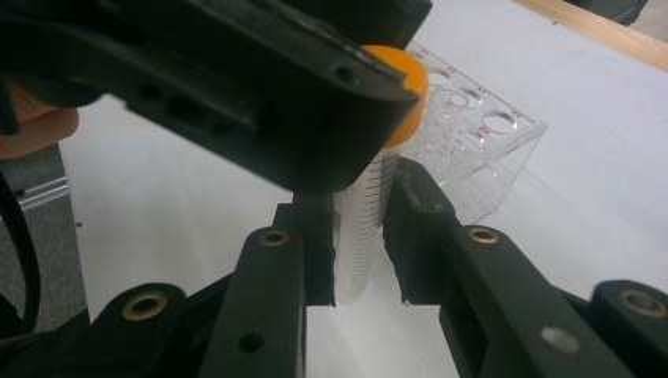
Prompt: Which of the point at (459,289) and the point at (615,115) is at the greater distance from the camera?
a. the point at (459,289)
b. the point at (615,115)
Response: b

Prompt: Which of the point at (571,243) and the point at (271,347) is at the greater distance from the camera?
a. the point at (271,347)
b. the point at (571,243)
Response: b

Prompt: Which of the point at (536,200) and the point at (509,87) is at the greater distance from the camera?
a. the point at (536,200)
b. the point at (509,87)
Response: b

Prompt: Tell me the distance from the viewpoint to the point at (542,46).
a. 59.8 cm
b. 34.7 cm
Response: b

Prompt: Length of the straight line joining the point at (459,289) and the point at (542,46)?
a. 79.5 cm
b. 37.2 cm
Response: b

